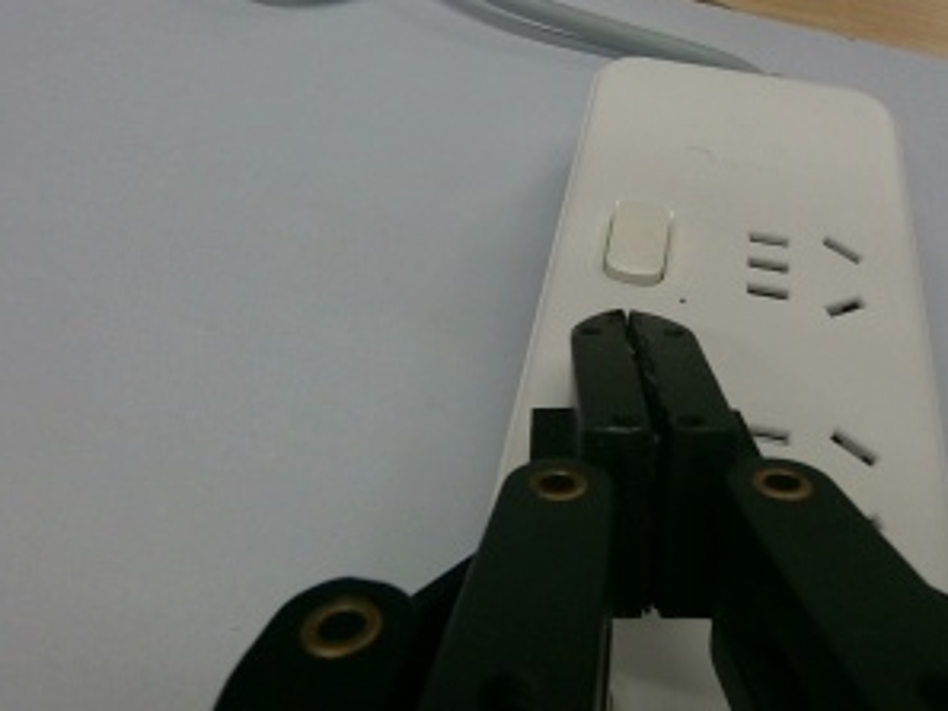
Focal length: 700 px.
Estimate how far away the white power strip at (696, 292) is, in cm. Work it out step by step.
True size ≈ 6.8 cm
Edges: (554, 258), (926, 348)
Apparent size = sqrt((926 - 554)^2 + (348 - 258)^2) = 383 px
Depth = focal length * true size / apparent size = 700 * 6.8 / 383 = 12.4 cm
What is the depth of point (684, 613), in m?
0.075
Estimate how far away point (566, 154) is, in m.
0.185
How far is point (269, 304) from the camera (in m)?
0.154
